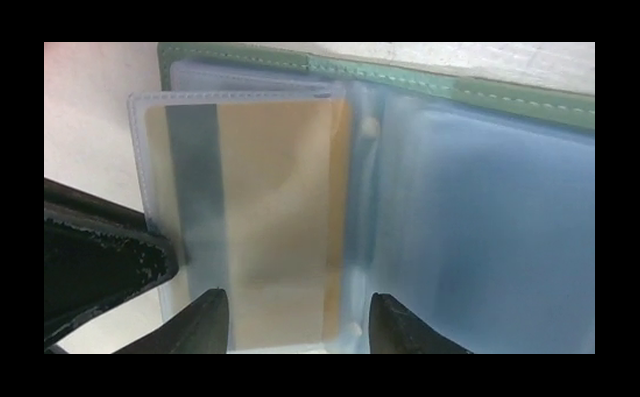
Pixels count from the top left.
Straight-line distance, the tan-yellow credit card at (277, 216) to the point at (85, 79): 11.6 centimeters.
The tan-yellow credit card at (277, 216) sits 14.8 centimeters from the camera.
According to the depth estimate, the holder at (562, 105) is 11.8 centimeters from the camera.
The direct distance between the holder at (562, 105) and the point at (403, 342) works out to 6.6 centimeters.
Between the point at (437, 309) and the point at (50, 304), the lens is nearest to the point at (50, 304).
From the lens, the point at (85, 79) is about 20.7 centimeters away.
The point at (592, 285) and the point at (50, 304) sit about 13.8 centimeters from each other.
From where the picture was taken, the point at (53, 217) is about 11.9 centimeters away.
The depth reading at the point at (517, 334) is 14.2 centimeters.
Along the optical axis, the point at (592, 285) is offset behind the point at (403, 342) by 2.8 centimeters.
